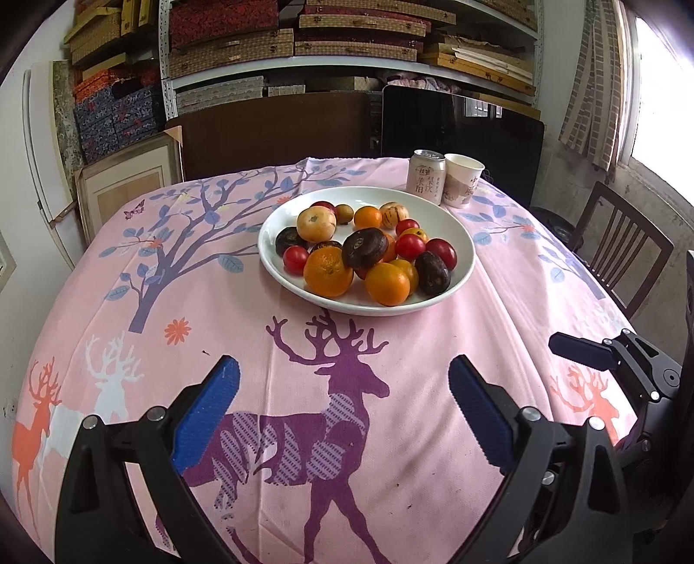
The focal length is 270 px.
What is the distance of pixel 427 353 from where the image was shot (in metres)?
0.23

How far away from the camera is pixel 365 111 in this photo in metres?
0.96

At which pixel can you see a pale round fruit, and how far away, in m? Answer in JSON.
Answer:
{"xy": [316, 224], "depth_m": 0.275}

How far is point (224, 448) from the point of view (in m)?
0.16

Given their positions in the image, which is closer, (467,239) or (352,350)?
(352,350)

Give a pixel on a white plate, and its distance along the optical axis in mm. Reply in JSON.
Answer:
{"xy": [464, 243], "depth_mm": 299}

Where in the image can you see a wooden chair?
[620, 256]

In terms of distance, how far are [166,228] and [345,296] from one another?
1.105ft

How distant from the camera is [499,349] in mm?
224

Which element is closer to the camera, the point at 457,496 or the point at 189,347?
the point at 457,496

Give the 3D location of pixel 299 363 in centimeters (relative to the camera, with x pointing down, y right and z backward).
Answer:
(6.6, -3.7, -21.6)

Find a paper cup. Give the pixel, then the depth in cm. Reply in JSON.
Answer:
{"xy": [463, 179], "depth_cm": 38.4}

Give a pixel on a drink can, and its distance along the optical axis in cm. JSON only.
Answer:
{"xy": [427, 177], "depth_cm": 38.4}

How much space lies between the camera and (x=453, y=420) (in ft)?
0.59

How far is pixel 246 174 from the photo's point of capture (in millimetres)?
512

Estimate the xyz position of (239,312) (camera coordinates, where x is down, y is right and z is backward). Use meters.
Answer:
(0.026, -0.104, -0.253)

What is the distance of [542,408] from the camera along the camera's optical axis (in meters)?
0.17

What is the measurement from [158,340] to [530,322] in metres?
0.40

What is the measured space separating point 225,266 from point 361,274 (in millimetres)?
172

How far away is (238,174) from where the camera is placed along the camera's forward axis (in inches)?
20.16

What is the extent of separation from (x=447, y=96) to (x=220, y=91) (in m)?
0.96
